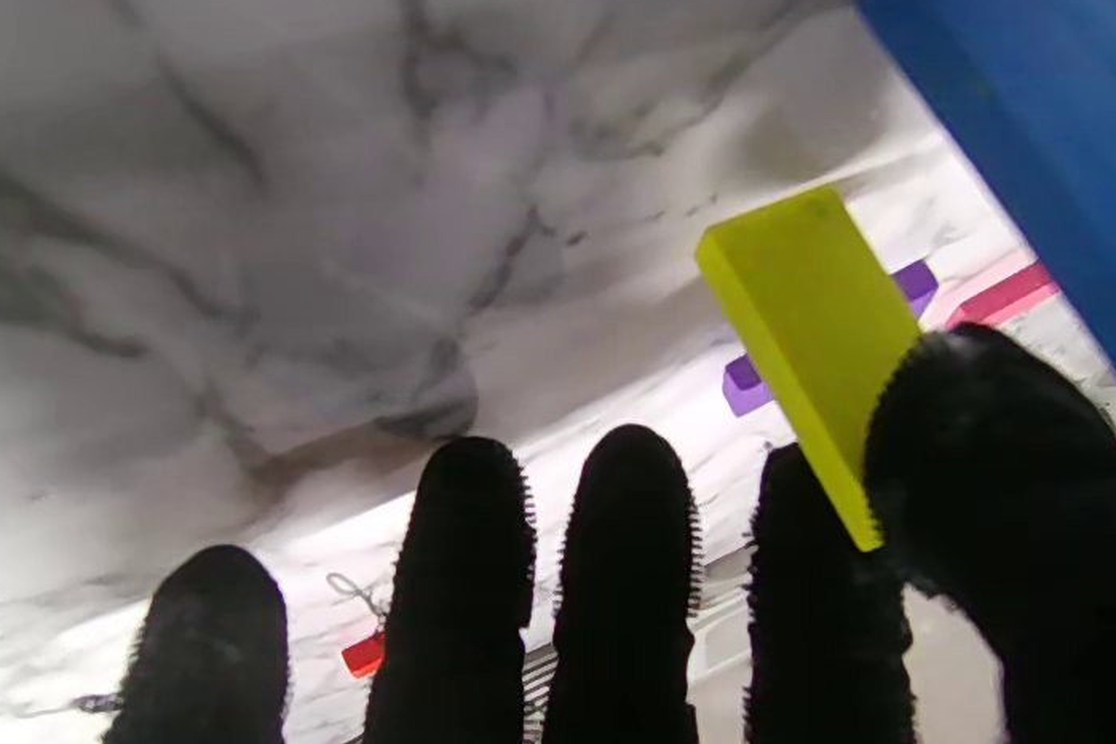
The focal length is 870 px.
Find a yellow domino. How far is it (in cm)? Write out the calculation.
Position in the image: (807, 291)
Opposite edges: (777, 397), (916, 318)
Size in the image = sqrt((916 - 777)^2 + (397 - 318)^2) = 160 px
Actual size: about 2.1 cm
Depth = focal length * actual size / size in the image = 870 * 2.1 / 160 = 11.4 cm
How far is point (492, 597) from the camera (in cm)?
10.9
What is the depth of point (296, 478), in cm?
11.7
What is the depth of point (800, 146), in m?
0.101
